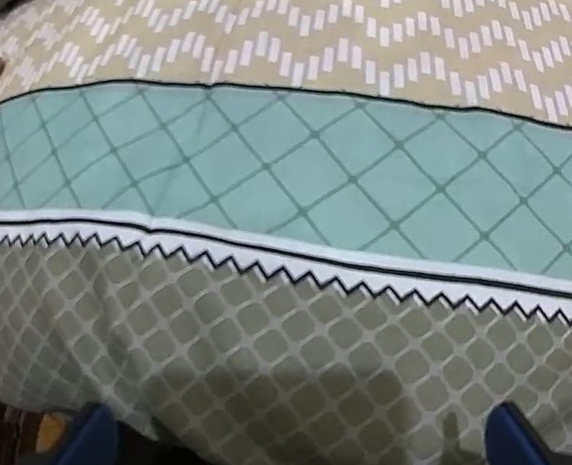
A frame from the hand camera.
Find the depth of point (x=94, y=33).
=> 9.5 inches.
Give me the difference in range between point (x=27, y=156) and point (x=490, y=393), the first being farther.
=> 2.8 inches.
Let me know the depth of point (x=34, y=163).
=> 8.0 inches.
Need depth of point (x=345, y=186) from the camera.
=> 7.1 inches.
